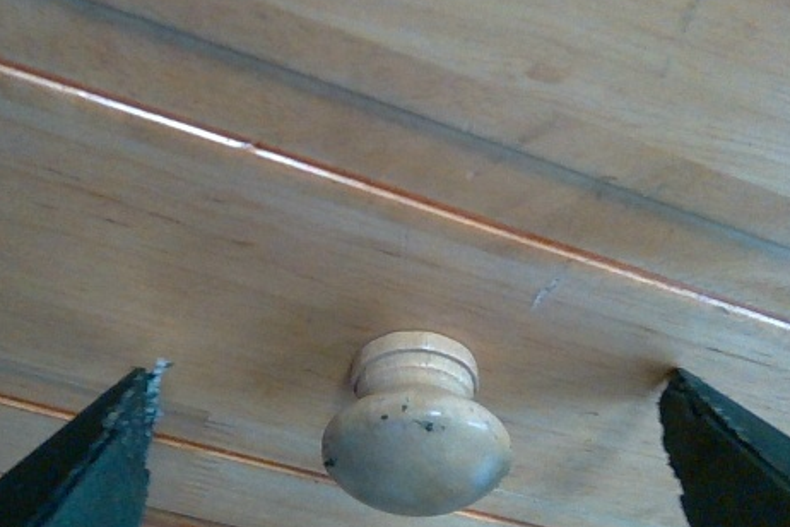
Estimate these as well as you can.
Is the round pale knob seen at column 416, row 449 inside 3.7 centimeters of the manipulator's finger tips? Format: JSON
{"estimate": true}
